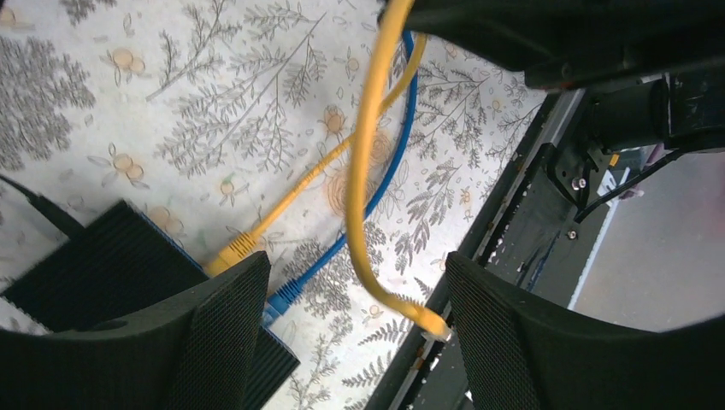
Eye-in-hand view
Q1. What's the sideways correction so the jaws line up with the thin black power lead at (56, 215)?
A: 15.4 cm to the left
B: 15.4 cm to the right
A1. A

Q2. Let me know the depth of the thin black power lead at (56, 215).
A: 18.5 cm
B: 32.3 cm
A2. A

